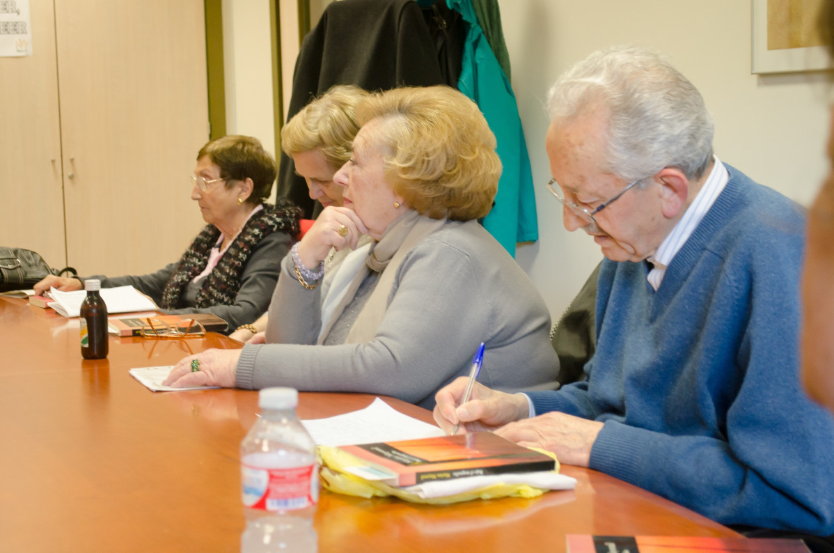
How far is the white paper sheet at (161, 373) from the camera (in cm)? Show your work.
Edges: (129, 370), (219, 387)
Actual span ≈ 19.5 cm
Span in the image = √((219 - 129)² + (387 - 370)²) = 92 px
Focal length ≈ 780 px
Depth = focal length × actual span / span in the image = 780 × 19.5 / 92 = 165.3 cm
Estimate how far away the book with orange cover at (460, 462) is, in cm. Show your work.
Edges: (340, 448), (554, 466)
Actual span ≈ 27.2 cm
Span in the image = √((554 - 340)² + (466 - 448)²) = 215 px
Depth = focal length × actual span / span in the image = 780 × 27.2 / 215 = 98.7 cm
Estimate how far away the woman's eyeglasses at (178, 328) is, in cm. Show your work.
Edges: (140, 328), (205, 331)
Actual span ≈ 18.6 cm
Span in the image = √((205 - 140)² + (331 - 328)²) = 65 px
Depth = focal length × actual span / span in the image = 780 × 18.6 / 65 = 223.2 cm
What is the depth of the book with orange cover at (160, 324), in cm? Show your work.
Edges: (108, 326), (227, 324)
Actual span ≈ 35.3 cm
Span in the image = √((227 - 108)² + (326 - 324)²) = 119 px
Depth = focal length × actual span / span in the image = 780 × 35.3 / 119 = 231.4 cm
